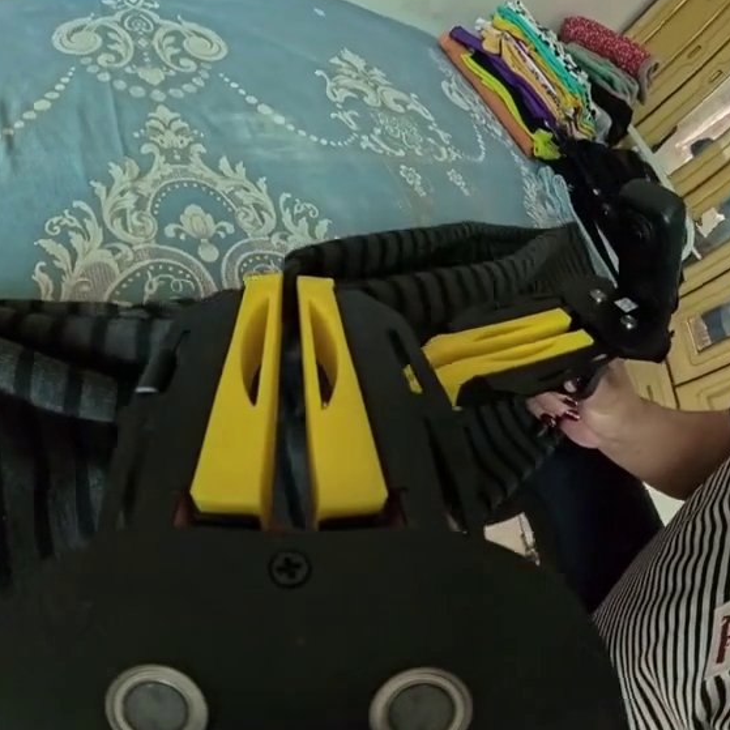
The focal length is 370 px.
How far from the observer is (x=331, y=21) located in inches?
30.24

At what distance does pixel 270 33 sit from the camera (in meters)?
0.613

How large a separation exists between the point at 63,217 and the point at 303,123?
1.520 feet

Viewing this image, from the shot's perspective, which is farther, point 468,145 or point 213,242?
point 468,145

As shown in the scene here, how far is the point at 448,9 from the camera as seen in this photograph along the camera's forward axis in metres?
1.063

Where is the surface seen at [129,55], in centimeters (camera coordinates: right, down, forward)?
(-40.0, -54.3, 40.2)

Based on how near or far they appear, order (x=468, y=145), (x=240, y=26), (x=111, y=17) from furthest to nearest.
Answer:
(x=468, y=145)
(x=240, y=26)
(x=111, y=17)

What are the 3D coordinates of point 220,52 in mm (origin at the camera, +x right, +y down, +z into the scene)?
(-266, -618, 516)

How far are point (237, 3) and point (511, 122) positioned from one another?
100.6 cm

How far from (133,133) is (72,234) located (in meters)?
0.198

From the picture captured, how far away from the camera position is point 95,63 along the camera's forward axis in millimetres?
362

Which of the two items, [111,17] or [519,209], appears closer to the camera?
[111,17]

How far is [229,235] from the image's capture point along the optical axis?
1.460ft

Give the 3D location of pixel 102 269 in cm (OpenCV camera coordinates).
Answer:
(-30.1, -10.1, 34.1)

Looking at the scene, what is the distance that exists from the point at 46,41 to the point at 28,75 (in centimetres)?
11.7

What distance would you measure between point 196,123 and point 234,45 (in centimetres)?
30.0

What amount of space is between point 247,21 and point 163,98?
41.4 centimetres

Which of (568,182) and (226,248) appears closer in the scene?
(226,248)

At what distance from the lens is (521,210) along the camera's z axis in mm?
959

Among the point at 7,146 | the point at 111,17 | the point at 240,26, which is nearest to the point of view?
the point at 7,146

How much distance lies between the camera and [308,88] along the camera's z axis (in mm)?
620

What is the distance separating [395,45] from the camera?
0.924m

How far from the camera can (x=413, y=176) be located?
28.06 inches
